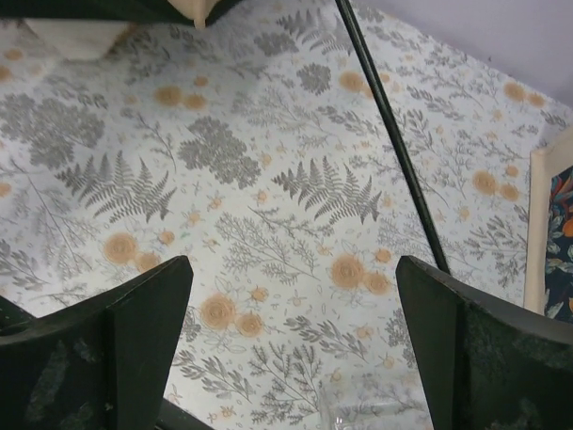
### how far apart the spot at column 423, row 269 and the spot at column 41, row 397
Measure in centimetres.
Approx. 10.6 centimetres

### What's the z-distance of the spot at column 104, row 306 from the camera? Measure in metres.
Approx. 0.092 metres

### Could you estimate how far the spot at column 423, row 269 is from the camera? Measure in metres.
Approx. 0.122 metres

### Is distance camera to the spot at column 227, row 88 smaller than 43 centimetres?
No

